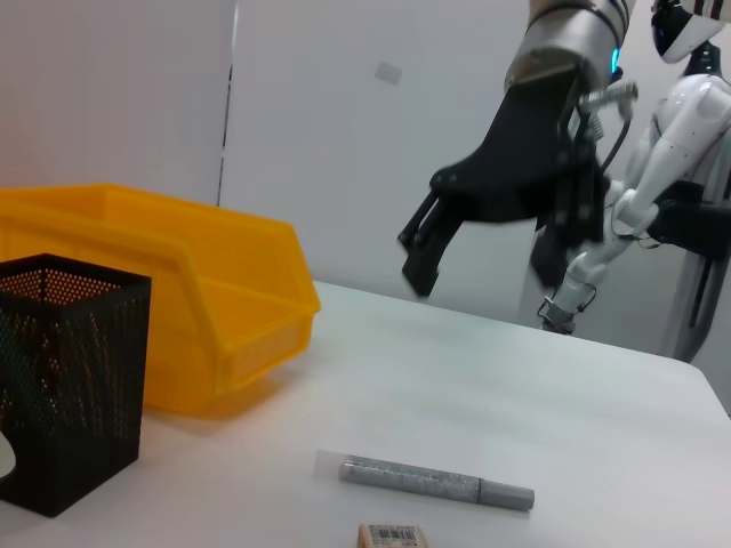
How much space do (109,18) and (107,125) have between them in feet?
0.309

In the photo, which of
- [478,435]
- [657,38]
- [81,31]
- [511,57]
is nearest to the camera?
[478,435]

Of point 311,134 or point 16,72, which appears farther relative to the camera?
point 311,134

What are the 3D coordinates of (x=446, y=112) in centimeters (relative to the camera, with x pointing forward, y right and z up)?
(81.6, 10.3, 19.3)

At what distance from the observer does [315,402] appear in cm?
52.1

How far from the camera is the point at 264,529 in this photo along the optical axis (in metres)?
0.361

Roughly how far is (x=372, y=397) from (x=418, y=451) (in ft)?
0.282

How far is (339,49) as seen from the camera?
2.701 feet

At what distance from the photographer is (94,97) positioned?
63.5 cm

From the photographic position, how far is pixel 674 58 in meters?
1.963

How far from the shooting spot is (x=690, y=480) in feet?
1.613

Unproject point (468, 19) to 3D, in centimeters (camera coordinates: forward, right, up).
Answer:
(78.9, 12.5, 29.0)

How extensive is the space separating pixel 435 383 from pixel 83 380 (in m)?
0.325

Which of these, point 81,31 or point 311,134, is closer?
point 81,31

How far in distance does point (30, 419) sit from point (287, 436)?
171 mm

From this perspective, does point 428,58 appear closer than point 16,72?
No

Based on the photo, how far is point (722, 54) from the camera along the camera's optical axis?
86.52 inches

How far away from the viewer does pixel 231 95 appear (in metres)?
0.860

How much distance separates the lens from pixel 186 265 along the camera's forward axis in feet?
1.402

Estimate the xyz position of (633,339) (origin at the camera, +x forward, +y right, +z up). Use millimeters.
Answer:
(2475, 971, -221)

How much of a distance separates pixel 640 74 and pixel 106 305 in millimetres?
2360

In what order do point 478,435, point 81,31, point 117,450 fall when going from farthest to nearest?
1. point 81,31
2. point 478,435
3. point 117,450

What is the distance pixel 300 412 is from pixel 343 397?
4.8 centimetres
